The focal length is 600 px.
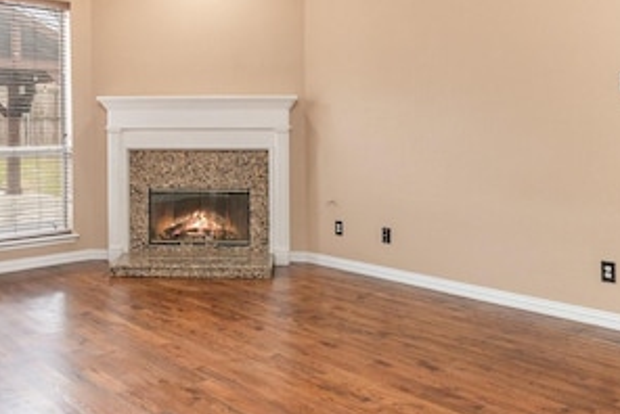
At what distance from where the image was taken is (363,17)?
5001mm

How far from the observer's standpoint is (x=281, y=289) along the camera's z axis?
470 centimetres

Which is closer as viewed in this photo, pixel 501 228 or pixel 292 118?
pixel 501 228

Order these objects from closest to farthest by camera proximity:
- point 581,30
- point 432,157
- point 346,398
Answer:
point 346,398
point 581,30
point 432,157

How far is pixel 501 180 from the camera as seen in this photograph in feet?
14.3

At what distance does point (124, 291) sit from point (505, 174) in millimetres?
2905

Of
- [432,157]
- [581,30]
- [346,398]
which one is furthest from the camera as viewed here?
[432,157]

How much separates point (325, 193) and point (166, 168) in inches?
57.8

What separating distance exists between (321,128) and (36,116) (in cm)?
256

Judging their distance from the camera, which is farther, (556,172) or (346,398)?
(556,172)

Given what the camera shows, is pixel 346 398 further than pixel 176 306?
No

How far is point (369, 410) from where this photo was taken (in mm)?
2773

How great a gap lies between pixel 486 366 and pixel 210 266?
2.42 metres

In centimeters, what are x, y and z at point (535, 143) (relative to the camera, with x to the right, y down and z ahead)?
(149, -45, 418)

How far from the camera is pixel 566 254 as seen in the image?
4122mm

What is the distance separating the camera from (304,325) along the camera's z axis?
153 inches

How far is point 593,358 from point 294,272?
7.92ft

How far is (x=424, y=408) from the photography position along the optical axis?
282 cm

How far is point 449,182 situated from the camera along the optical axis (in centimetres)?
463

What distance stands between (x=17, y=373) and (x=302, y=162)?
3195 mm

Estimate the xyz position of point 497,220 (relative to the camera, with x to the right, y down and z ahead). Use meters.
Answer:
(1.29, 0.07, 4.41)

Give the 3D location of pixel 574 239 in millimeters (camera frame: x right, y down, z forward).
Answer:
(1665, 184, 4074)

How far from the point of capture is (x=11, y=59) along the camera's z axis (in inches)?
191
